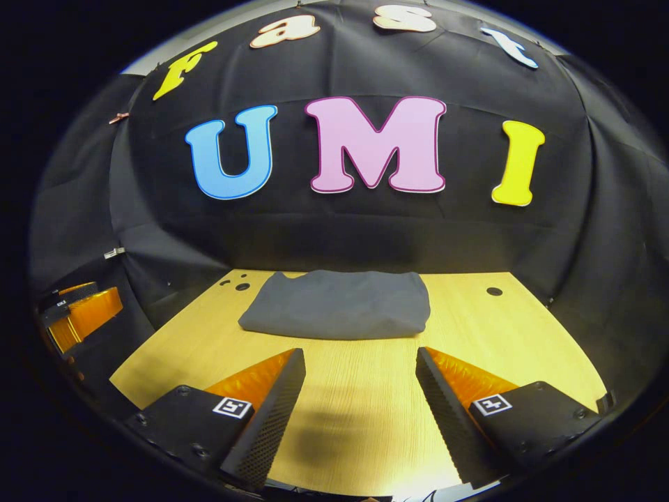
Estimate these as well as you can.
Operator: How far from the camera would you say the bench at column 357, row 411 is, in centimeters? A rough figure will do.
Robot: 28 centimeters
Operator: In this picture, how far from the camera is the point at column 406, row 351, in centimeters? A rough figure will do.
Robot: 40 centimeters
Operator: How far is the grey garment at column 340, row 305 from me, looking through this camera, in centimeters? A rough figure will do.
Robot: 56 centimeters
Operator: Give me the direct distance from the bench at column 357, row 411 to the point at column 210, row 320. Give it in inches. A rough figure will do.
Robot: 20 inches
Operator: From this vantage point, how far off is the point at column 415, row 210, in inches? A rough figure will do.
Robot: 24 inches
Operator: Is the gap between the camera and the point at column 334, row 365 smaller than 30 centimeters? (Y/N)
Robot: N
